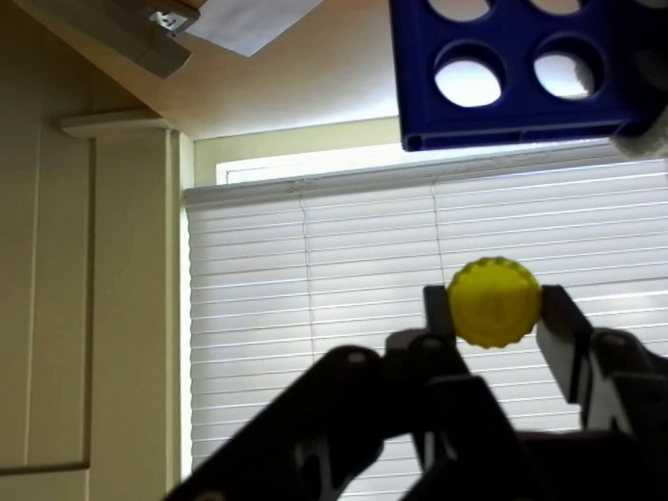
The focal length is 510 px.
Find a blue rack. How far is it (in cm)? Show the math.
Pixel: (616, 30)
Opposite edges: (396, 75), (657, 75)
Size in the image = 657 − 396 = 261 px
True size ≈ 9.0 cm
Depth = focal length × true size / size in the image = 510 × 9.0 / 261 = 17.6 cm
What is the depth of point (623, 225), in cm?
73.2
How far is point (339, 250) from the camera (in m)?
0.753
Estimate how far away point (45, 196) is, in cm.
78.2
